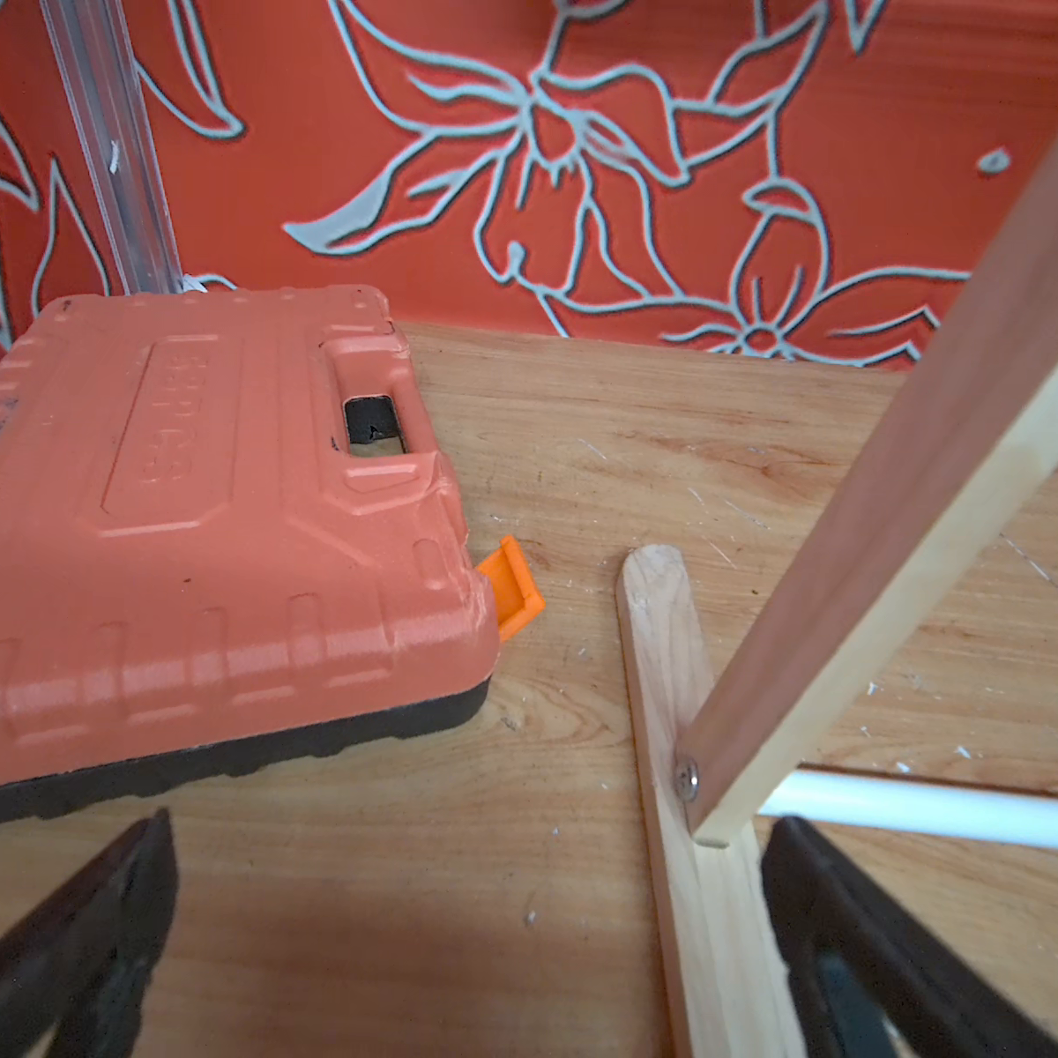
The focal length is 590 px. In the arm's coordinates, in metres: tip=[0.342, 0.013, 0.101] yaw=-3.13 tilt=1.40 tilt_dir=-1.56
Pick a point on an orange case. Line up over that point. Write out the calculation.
Orange case: at (165, 511)
Where the gripper would land: (455, 1032)
Offset right in the image ≈ -0.105 m
Offset up in the image ≈ 0.117 m
Image right, in the arm's axes = (cos(yaw), sin(yaw)) = (cos(-3.13), sin(-3.13)) = (-1.000, -0.012)
Image up, in the arm's axes = (-sin(yaw), cos(yaw)) = (0.012, -1.000)
Move = offset right × image right + offset up × image up = -0.105 × (-1.000, -0.012) + 0.117 × (0.012, -1.000) = (0.106, -0.116) m
Target = tip + move = (0.342, 0.013) + (0.106, -0.116) = (0.448, -0.103) m
Distance to move = √(0.106² + (-0.116)²) = 0.157 m
Already lined up (within 0.02 m)? 0.157 ≥ 0.02, so no
